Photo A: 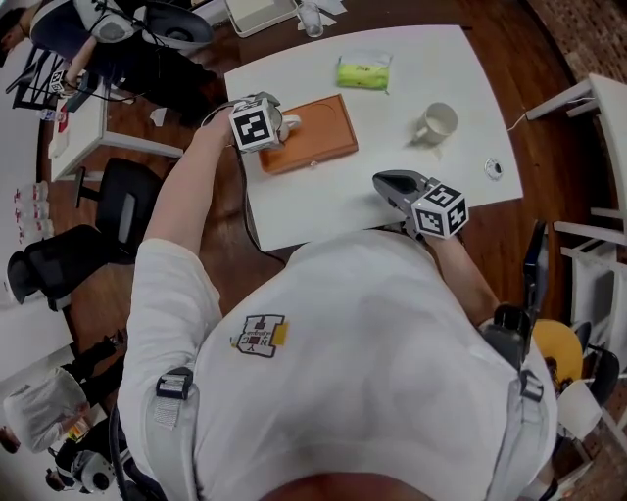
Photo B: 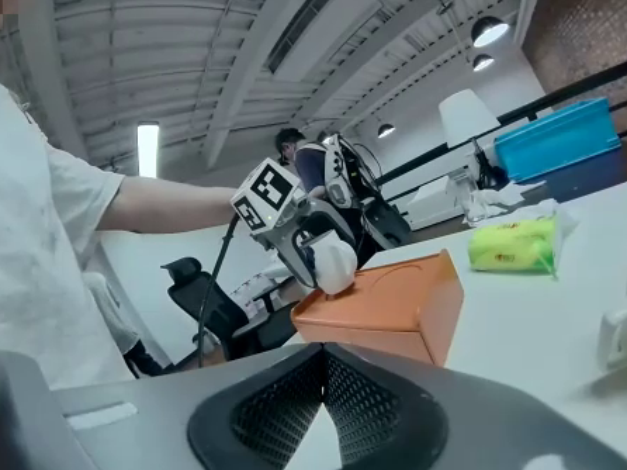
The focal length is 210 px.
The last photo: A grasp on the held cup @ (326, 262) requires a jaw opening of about six centimetres.
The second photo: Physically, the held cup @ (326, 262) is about ten centimetres in length.
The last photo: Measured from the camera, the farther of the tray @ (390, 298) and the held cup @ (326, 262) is the held cup.
